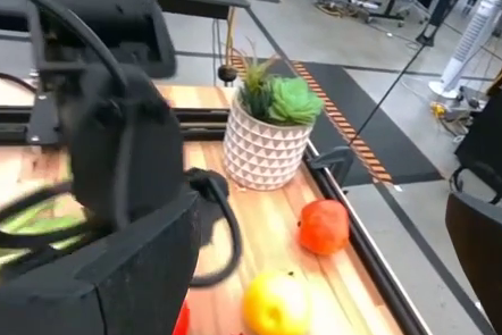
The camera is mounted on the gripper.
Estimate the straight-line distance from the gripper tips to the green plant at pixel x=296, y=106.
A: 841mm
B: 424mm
B: 424mm

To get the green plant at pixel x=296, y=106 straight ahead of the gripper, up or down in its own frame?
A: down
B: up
A: down

